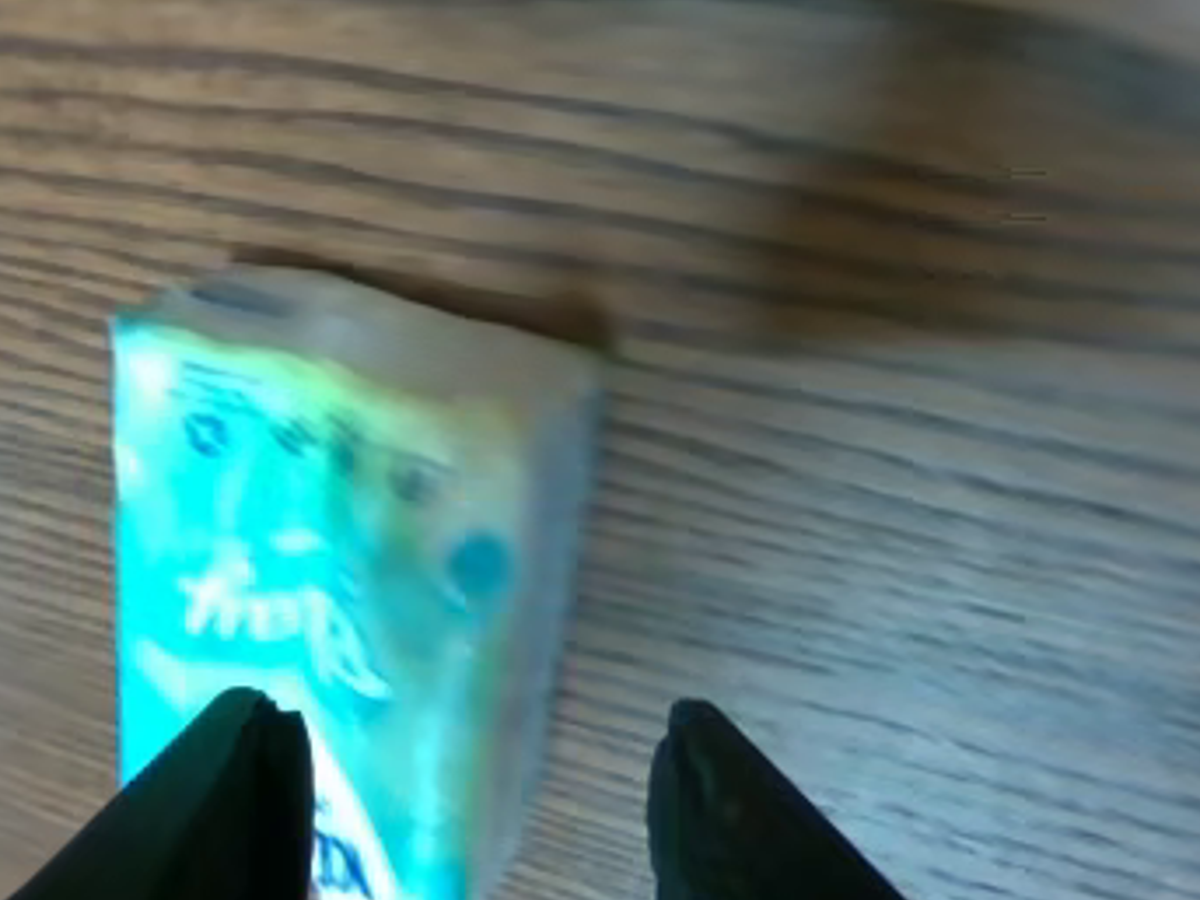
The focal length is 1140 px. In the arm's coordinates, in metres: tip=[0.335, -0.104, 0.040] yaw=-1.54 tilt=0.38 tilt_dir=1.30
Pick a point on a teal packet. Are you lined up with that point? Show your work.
Teal packet: pixel (351, 428)
Spot straight below the gripper: (583, 536)
Error right in the picture ≈ -0.020 m
Error up in the picture ≈ 0.017 m
Picture right, in the arm's axes = (cos(yaw), sin(yaw)) = (cos(-1.54), sin(-1.54)) = (0.031, -1.000)
Picture up, in the arm's axes = (-sin(yaw), cos(yaw)) = (1.000, 0.031)
Move = error right × picture right + error up × picture up = -0.020 × (0.031, -1.000) + 0.017 × (1.000, 0.031) = (0.016, 0.021) m
New position = tip + move = (0.335, -0.104) + (0.016, 0.021) = (0.351, -0.083) m
Length of the move = √(0.016² + 0.021²) = 0.026 m
Lined up (within 0.02 m)? 0.026 ≥ 0.02, so no
